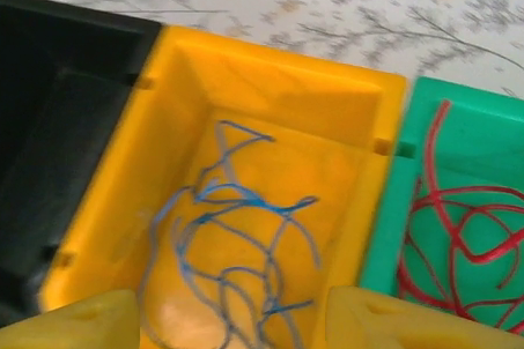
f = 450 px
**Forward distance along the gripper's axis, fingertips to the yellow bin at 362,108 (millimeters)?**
127 millimeters

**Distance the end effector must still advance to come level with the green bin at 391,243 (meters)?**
0.067 meters

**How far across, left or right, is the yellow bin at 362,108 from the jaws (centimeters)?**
right: 6.3 centimeters

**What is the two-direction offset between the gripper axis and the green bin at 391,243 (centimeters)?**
right: 6.2 centimeters / down: 3.7 centimeters

